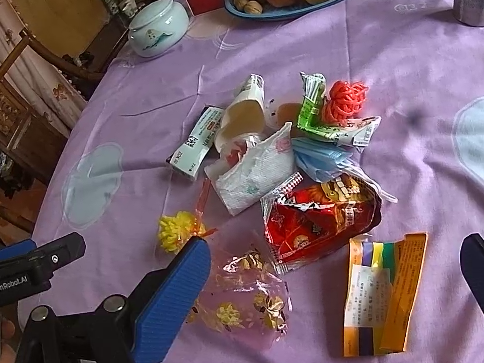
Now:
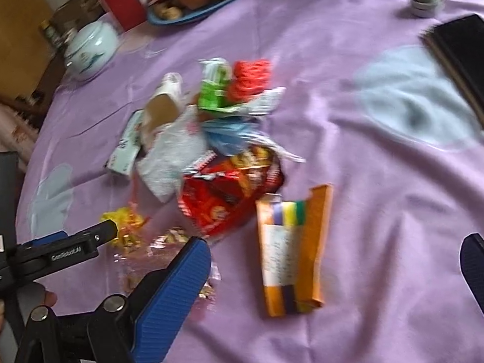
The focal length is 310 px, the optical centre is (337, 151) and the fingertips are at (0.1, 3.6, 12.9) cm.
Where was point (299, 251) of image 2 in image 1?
[385, 295]
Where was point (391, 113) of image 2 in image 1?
out of view
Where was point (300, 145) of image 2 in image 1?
[394, 183]
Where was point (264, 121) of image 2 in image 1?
[359, 150]
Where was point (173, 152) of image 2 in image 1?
[258, 168]
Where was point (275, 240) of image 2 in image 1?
[360, 281]
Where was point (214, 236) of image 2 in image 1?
[289, 264]
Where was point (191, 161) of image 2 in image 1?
[277, 181]
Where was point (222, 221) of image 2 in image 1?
[301, 250]
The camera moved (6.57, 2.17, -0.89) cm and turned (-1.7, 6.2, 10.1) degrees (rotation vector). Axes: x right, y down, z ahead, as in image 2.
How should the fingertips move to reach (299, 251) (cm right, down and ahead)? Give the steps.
Match in image 1: (385, 295)
Lens distortion: too large to triangulate
Estimated depth ~ 26.0 cm
Right of the camera ~ -3.3 cm
Down from the camera ~ 8.7 cm
Offset = (right, down, depth) - fingertips = (-3.3, 8.7, 26.0) - (0.1, 3.6, 12.9) = (-3.4, 5.1, 13.1) cm
Is that point where the fingertips would close? no
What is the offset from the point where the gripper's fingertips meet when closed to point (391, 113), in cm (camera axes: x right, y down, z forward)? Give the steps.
Match in image 1: out of view, so can't triangulate
Estimated depth ~ 32.4 cm
Right of the camera = (x - centre x) * depth / focal length = (391 - 337) * 32.4 / 310 = 5.6 cm
Down from the camera = (y - centre y) * depth / focal length = (113 - 151) * 32.4 / 310 = -4.0 cm
Offset = (right, down, depth) - fingertips = (5.6, -4.0, 32.4) - (0.1, 3.6, 12.9) = (5.5, -7.6, 19.5) cm
Is that point where the fingertips would close? no
